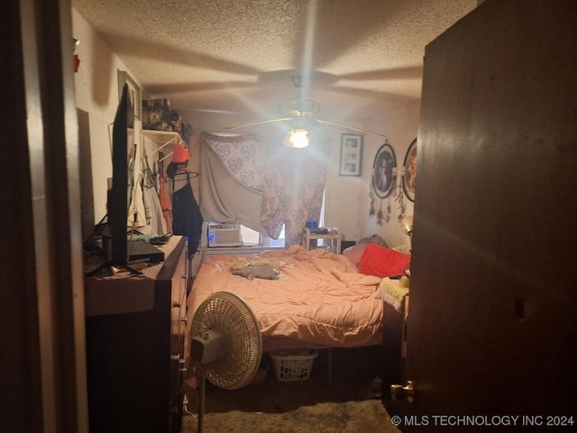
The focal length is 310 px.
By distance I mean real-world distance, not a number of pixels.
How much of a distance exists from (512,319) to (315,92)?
9.49 feet

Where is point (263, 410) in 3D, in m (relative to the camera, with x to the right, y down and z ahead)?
(-0.17, 1.31, 2.09)

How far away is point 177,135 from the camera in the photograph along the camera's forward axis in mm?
2797

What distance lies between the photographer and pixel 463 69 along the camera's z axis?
750mm

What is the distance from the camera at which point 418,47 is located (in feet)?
6.50

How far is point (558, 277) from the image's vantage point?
504 millimetres

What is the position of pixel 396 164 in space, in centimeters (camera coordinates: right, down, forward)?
(134, -64, 386)

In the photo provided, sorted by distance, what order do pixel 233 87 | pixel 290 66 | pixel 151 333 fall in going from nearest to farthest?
pixel 151 333 → pixel 290 66 → pixel 233 87

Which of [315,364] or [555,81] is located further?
[315,364]

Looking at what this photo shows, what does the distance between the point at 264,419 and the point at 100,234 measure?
1.55 metres

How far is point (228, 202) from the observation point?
4461 millimetres

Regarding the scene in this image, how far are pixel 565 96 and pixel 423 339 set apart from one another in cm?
70

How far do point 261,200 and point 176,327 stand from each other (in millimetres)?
3406

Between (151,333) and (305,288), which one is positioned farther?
(305,288)

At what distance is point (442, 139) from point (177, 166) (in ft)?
12.2

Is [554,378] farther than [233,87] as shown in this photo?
No

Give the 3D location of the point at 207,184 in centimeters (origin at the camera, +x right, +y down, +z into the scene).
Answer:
(-114, -45, 437)

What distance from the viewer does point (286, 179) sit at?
4586 millimetres

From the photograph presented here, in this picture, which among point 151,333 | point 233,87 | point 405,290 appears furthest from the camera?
point 233,87

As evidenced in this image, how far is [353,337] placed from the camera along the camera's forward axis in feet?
7.27

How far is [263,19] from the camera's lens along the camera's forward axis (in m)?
1.65

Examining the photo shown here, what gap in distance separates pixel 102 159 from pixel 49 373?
158 centimetres

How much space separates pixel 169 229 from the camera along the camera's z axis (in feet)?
11.5
